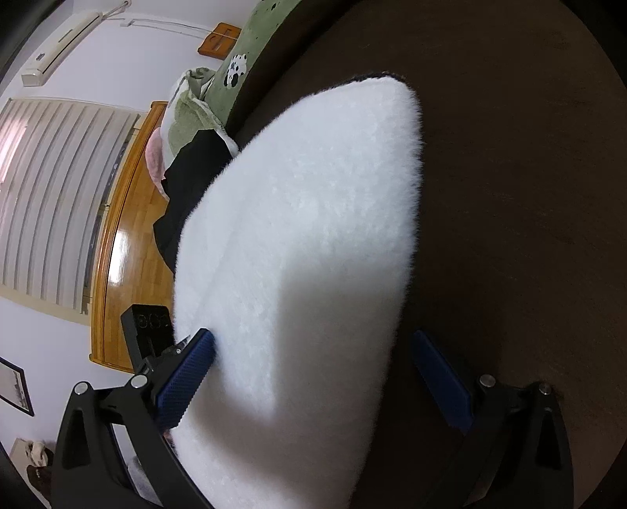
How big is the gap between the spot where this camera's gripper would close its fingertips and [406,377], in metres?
0.057

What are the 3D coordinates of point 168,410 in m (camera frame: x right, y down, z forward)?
(-0.051, 0.053, 0.062)

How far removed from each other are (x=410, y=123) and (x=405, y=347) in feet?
0.390

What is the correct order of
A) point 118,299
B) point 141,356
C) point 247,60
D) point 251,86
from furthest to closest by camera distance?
point 118,299 → point 251,86 → point 247,60 → point 141,356

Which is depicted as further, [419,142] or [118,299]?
[118,299]

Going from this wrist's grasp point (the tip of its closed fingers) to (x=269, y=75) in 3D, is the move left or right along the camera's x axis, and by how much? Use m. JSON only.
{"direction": "left", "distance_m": 0.090}

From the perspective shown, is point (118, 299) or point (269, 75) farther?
point (118, 299)

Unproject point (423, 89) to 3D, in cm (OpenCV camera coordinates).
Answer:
(7.5, -11.5, 11.9)

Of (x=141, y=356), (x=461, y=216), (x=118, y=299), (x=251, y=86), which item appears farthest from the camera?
(x=118, y=299)

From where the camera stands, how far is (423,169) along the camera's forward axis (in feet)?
0.374

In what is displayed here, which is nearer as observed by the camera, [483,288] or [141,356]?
[483,288]

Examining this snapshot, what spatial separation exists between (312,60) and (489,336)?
0.419 m

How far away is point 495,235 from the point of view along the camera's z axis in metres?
0.081

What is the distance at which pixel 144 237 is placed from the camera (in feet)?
3.176

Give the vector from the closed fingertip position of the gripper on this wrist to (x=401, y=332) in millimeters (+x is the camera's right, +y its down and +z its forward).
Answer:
(43, -1, -18)

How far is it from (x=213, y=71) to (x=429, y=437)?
0.910 meters

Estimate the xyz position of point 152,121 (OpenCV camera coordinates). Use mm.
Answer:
(-881, -765, 949)

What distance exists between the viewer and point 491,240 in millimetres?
82

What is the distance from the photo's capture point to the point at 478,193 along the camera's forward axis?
3.49 inches

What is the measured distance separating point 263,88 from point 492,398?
1.943 feet

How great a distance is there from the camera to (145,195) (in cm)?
96.6

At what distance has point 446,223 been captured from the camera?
0.330ft

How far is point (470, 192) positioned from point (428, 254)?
0.037m

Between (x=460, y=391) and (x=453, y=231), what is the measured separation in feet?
0.228

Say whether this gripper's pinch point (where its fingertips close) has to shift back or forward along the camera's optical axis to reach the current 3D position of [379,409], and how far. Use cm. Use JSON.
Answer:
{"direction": "back", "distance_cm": 2.0}

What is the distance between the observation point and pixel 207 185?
0.468 metres

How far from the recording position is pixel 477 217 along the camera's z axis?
0.088m
